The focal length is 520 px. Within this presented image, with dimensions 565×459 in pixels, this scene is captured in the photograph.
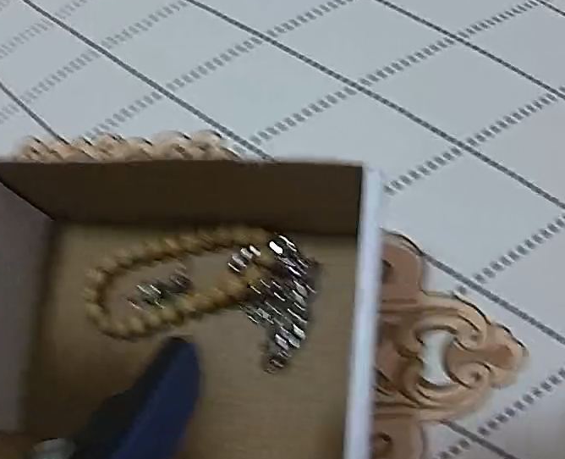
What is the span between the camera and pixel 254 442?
0.681ft

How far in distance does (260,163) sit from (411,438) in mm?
124

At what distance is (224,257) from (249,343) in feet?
0.129

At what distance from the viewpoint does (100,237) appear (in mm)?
248

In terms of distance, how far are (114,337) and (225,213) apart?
80 mm

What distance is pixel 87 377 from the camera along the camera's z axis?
22.8 cm

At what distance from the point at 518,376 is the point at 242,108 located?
0.182 metres

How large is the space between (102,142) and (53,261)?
0.221 feet

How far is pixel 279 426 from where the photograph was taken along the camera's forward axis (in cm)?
20.8

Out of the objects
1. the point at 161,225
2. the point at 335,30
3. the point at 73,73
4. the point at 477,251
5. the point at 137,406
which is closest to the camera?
the point at 137,406

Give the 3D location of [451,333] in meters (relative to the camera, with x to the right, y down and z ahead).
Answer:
(0.069, 0.044, 0.208)

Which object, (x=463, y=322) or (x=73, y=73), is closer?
(x=463, y=322)

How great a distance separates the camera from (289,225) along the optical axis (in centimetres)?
21.9

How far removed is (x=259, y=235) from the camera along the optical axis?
221 mm

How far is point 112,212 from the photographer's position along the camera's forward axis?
0.230 meters

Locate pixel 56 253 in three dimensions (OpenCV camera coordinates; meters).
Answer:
(-0.117, 0.013, 0.250)

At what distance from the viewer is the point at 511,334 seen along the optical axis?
20.2cm

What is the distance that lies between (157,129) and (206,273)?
8.3cm

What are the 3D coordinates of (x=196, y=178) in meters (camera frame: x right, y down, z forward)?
(-0.031, -0.018, 0.188)

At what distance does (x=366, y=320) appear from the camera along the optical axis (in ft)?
0.486

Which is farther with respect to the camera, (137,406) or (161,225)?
(161,225)

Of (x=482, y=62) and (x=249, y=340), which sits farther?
(x=482, y=62)

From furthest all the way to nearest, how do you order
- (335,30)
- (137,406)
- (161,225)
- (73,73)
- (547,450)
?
(73,73), (335,30), (161,225), (547,450), (137,406)
